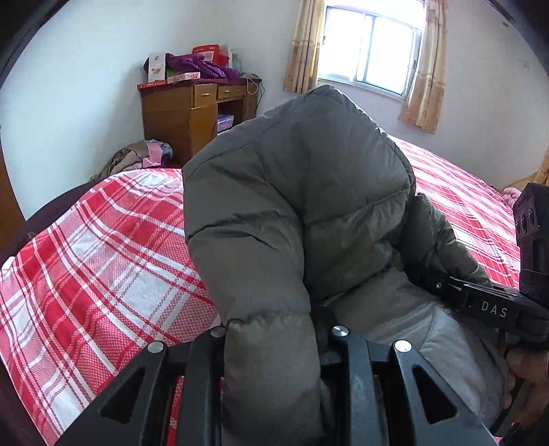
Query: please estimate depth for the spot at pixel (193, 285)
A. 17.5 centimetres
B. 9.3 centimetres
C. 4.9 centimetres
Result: A.
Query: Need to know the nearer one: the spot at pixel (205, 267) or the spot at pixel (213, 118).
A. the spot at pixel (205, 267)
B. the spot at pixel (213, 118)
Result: A.
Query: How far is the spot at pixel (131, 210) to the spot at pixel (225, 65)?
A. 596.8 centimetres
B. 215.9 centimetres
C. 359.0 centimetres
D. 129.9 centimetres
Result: B.
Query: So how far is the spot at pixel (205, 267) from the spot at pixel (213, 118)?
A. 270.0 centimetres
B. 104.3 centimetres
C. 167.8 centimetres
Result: C.
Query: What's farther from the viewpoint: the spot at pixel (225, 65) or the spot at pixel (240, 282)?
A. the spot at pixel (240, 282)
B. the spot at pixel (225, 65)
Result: B.
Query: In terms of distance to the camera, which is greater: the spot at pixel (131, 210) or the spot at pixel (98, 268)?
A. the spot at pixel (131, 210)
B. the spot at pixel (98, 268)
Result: A.
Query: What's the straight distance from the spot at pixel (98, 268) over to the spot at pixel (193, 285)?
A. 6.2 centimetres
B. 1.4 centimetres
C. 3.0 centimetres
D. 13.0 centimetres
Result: D.
